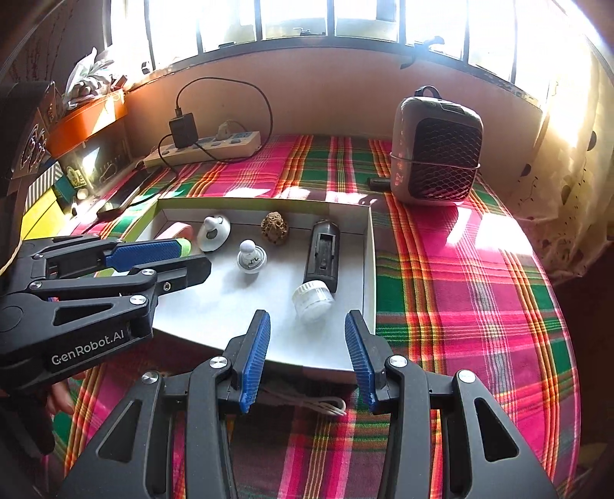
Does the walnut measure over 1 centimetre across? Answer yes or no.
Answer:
Yes
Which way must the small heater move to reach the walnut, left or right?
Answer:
Left
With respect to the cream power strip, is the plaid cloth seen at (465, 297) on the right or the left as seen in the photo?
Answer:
Right
